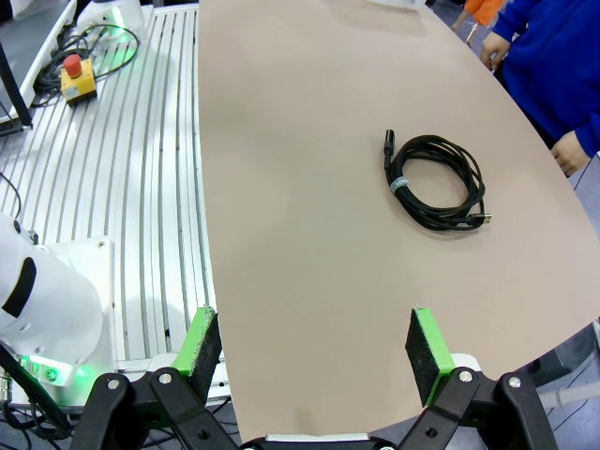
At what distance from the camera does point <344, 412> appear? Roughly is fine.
26 cm
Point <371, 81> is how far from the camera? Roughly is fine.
49 cm
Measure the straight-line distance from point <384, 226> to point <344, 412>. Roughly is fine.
20 cm
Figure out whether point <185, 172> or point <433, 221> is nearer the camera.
point <433, 221>
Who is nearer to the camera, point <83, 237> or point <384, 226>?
point <384, 226>
